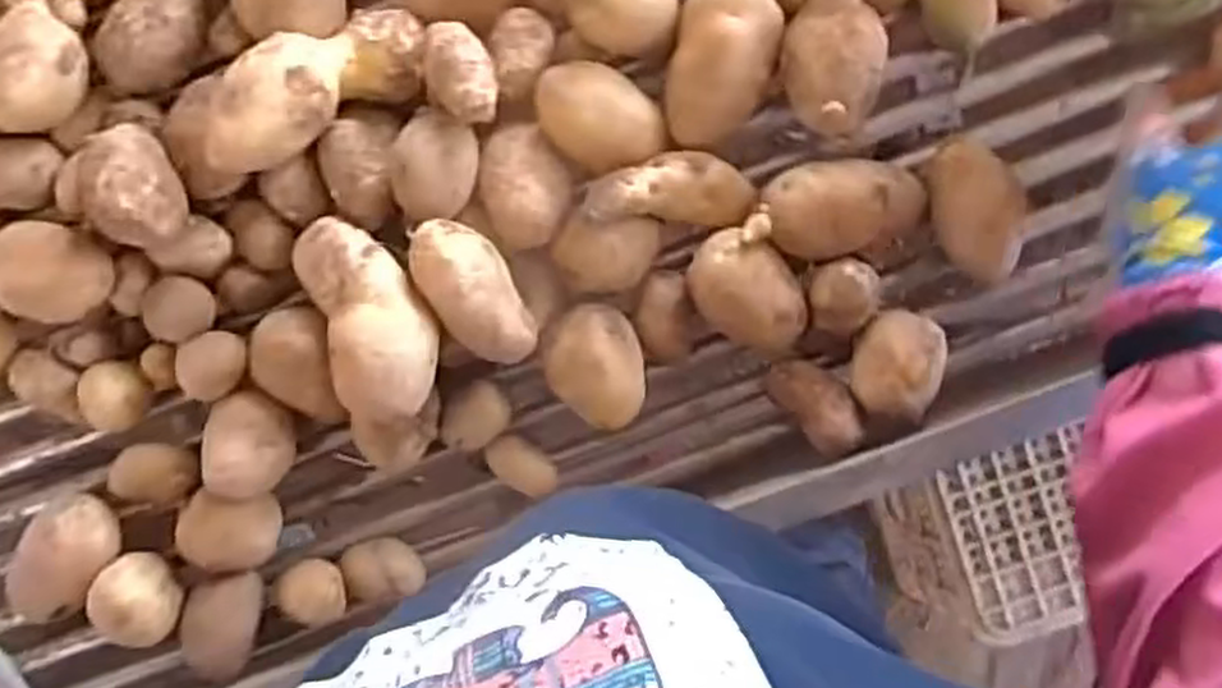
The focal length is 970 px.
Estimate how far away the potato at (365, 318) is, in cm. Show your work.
Edges: (334, 216), (402, 418)
True size ≈ 12.9 cm
Size in pixels = √((402 − 334)² + (418 − 216)²) = 213 px
Depth = focal length × true size / size in pixels = 970 × 12.9 / 213 = 58.7 cm
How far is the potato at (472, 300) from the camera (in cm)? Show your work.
Edges: (423, 222), (520, 360)
True size ≈ 10.3 cm
Size in pixels = √((520 − 423)² + (360 − 222)²) = 169 px
Depth = focal length × true size / size in pixels = 970 × 10.3 / 169 = 59.1 cm
